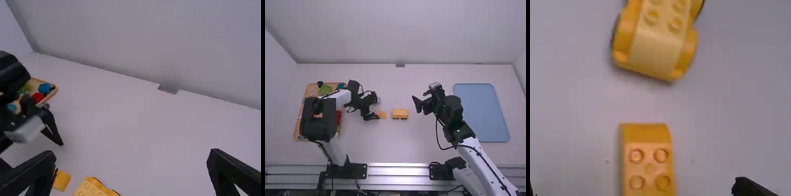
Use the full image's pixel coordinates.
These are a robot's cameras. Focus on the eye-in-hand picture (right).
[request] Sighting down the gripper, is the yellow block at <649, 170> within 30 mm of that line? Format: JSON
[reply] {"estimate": true}
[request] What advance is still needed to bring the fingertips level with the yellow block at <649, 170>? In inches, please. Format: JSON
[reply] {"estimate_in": 1.2}
